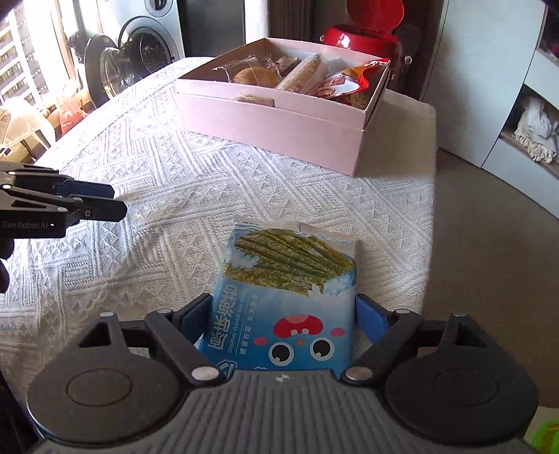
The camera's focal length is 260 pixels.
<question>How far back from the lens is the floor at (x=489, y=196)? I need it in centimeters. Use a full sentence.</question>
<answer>Looking through the camera, the floor at (x=489, y=196) is about 97.7 centimeters away.</answer>
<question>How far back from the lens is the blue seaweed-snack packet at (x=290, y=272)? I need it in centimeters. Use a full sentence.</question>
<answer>Looking through the camera, the blue seaweed-snack packet at (x=290, y=272) is about 13.3 centimeters away.</answer>
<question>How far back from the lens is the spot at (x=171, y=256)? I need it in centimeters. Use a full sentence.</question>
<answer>Looking through the camera, the spot at (x=171, y=256) is about 18.2 centimeters away.</answer>
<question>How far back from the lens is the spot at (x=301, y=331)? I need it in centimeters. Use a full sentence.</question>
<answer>Looking through the camera, the spot at (x=301, y=331) is about 11.8 centimeters away.</answer>
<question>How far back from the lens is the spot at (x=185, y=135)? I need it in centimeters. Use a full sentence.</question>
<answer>Looking through the camera, the spot at (x=185, y=135) is about 26.8 centimeters away.</answer>
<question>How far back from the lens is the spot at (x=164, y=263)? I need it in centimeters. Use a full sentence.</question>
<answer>Looking through the camera, the spot at (x=164, y=263) is about 17.8 centimeters away.</answer>
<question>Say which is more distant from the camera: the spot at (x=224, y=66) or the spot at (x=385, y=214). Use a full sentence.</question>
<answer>When the spot at (x=224, y=66) and the spot at (x=385, y=214) are compared by camera distance, the farther is the spot at (x=224, y=66).</answer>
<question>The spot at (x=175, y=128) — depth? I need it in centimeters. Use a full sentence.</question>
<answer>The estimated depth of the spot at (x=175, y=128) from the camera is 27.8 centimeters.</answer>
